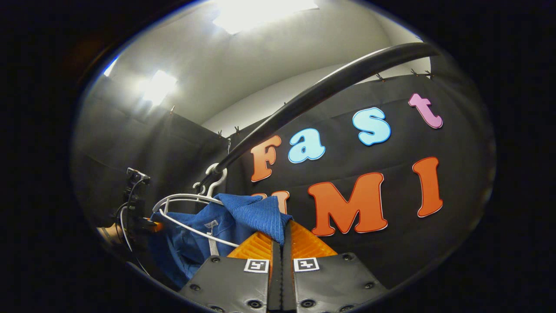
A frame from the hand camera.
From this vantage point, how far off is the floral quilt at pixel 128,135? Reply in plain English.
I don't see any floral quilt in this image.

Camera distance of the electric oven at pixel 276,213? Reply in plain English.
I don't see any electric oven in this image.

Range to the rail at pixel 322,91? Reply in plain English.
Looking through the camera, the rail at pixel 322,91 is about 10.4 cm away.

